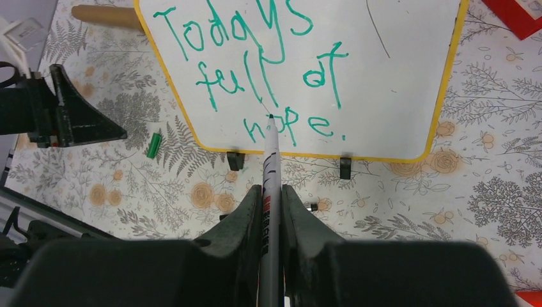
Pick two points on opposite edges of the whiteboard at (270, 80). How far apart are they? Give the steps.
True span ≈ 29.7 cm
Opposite edges: (169, 80), (447, 80)
Span in pixels = 447 − 169 = 278 px
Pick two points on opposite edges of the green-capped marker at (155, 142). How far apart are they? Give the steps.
True span ≈ 4.2 cm
Opposite edges: (150, 158), (158, 134)
Span in pixels = √((158 − 150)² + (158 − 134)²) = 25 px
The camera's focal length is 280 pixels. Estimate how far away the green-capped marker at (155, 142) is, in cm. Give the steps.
Distance = focal length × true span ÷ span in pixels = 280 × 4.2 ÷ 25 = 47.0 cm
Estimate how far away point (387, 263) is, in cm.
3.2
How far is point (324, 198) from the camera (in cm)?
36.4
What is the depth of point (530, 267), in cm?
28.8
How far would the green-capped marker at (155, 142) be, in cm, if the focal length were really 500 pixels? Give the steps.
Distance = focal length × true span ÷ span in pixels = 500 × 4.2 ÷ 25 = 84.0 cm
